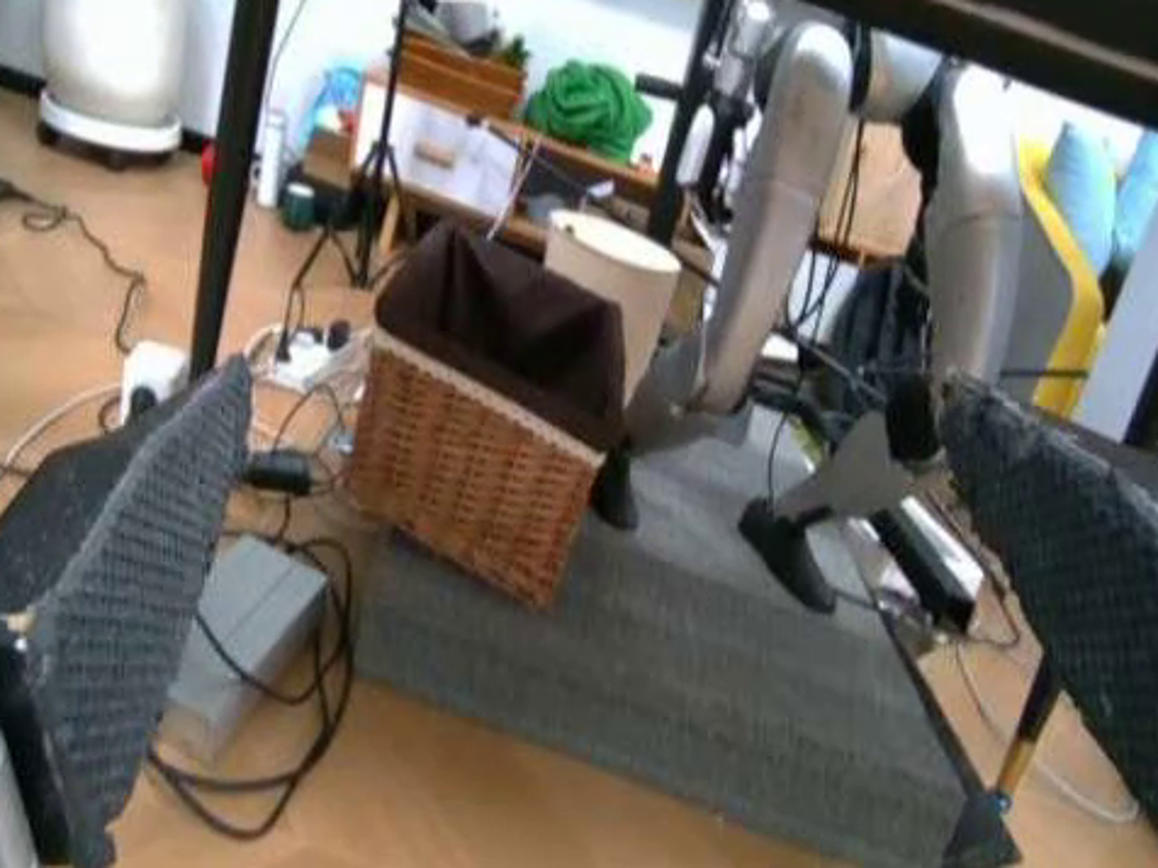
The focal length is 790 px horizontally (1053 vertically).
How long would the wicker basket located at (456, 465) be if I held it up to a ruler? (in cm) close to 29 centimetres
